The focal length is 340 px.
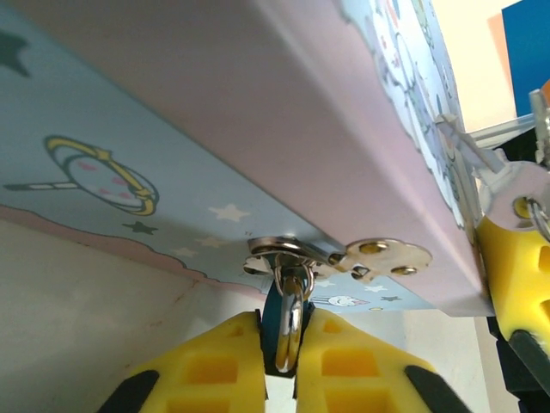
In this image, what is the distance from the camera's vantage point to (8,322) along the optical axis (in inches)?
2.63

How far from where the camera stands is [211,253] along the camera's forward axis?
0.08 meters

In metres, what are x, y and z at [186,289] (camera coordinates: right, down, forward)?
(-0.027, 0.026, 0.103)

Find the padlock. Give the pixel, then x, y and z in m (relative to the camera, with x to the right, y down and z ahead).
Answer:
[290,329], at (0.003, 0.026, 0.072)

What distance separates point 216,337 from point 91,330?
0.03 m

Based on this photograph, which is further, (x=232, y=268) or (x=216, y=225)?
(x=232, y=268)

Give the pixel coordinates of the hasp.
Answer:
[392, 254]

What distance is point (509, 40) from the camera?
46.8 cm

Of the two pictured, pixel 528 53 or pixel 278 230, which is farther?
pixel 528 53

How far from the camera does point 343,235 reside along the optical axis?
6.4 centimetres

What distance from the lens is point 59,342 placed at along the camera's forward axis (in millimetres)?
74

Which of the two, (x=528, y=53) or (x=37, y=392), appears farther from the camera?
(x=528, y=53)

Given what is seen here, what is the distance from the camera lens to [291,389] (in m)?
0.13

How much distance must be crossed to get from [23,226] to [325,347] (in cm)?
7.0

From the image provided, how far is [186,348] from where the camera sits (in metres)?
0.07

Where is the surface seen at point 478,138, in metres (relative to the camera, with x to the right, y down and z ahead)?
(0.392, -0.129, 0.647)

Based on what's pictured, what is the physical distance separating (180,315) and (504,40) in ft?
1.88

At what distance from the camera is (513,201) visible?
7.0 centimetres

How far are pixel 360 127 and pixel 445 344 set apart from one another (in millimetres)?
379

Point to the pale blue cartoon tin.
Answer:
[258,112]
